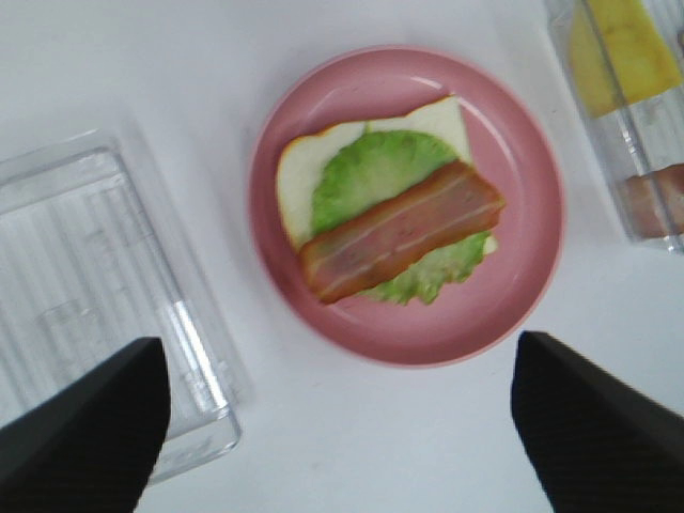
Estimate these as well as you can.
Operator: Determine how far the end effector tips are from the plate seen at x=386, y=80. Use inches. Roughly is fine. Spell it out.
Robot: Eleven inches.
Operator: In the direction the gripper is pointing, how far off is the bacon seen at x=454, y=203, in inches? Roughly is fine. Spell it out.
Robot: Nine inches.
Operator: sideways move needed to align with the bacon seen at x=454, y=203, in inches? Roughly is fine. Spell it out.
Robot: Right: three inches.
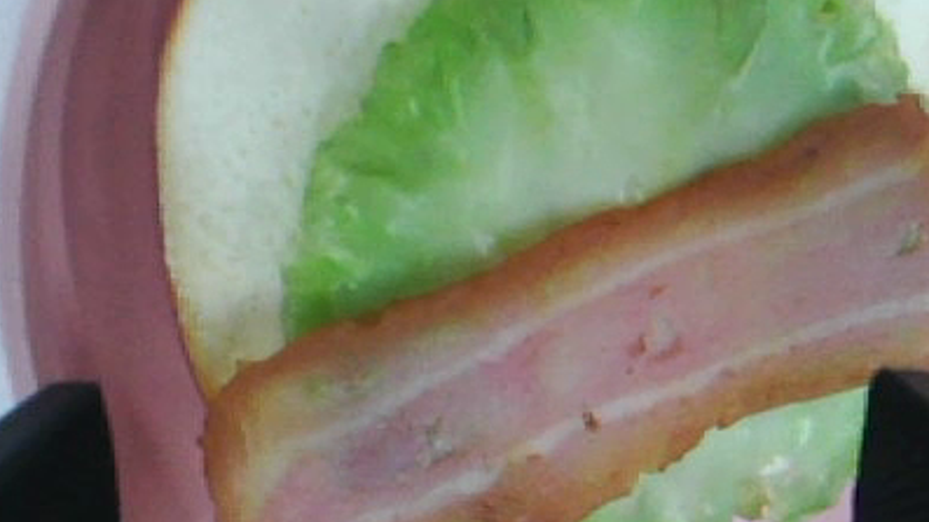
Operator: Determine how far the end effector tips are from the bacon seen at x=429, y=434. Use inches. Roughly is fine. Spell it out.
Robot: Two inches.
